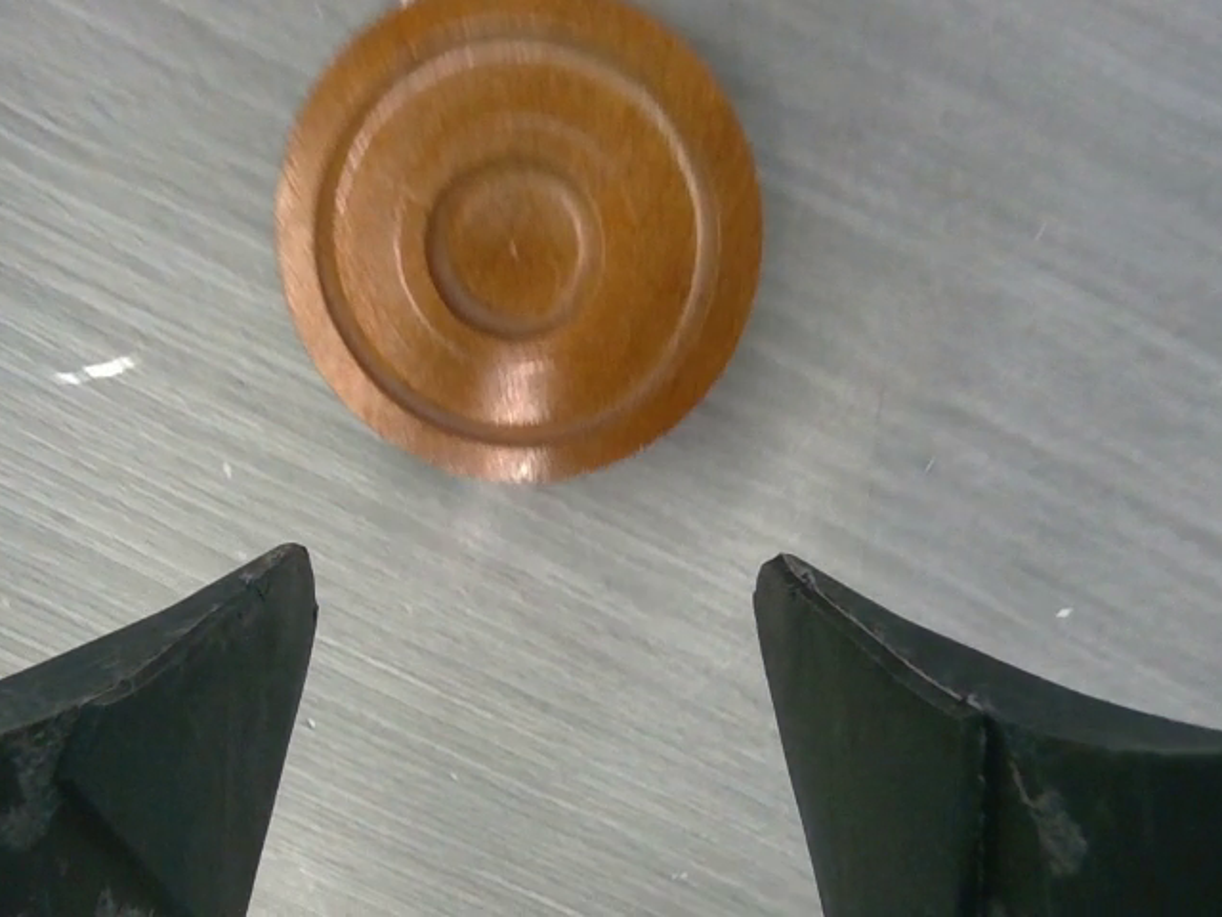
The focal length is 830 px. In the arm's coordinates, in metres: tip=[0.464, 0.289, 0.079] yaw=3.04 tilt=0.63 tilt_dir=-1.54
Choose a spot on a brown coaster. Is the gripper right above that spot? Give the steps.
Brown coaster: pixel (522, 201)
Where the gripper would land: (560, 477)
Error right in the picture ≈ -0.008 m
Error up in the picture ≈ 0.067 m
Picture right, in the arm's axes = (cos(yaw), sin(yaw)) = (cos(3.04), sin(3.04)) = (-0.995, 0.101)
Picture up, in the arm's axes = (-sin(yaw), cos(yaw)) = (-0.101, -0.995)
Move = error right × picture right + error up × picture up = -0.008 × (-0.995, 0.101) + 0.067 × (-0.101, -0.995) = (0.001, -0.067) m
Target = tip + move = (0.464, 0.289) + (0.001, -0.067) = (0.465, 0.222) m
Length of the move = √(0.001² + (-0.067)²) = 0.067 m
Lined up (within 0.02 m)? 0.067 ≥ 0.02, so no
